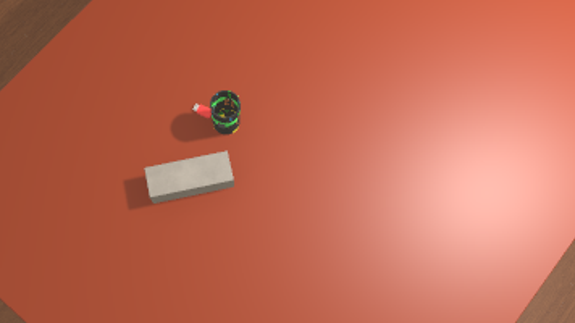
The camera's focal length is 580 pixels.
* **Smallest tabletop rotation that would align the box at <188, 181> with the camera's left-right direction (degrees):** 14
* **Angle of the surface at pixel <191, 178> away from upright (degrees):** 89
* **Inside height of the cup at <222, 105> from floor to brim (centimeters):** 8.4
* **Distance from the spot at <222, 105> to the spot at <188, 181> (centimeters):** 18.1
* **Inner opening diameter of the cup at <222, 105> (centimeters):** 5.4
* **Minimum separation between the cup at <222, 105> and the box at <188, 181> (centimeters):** 5.1
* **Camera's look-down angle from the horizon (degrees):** 71
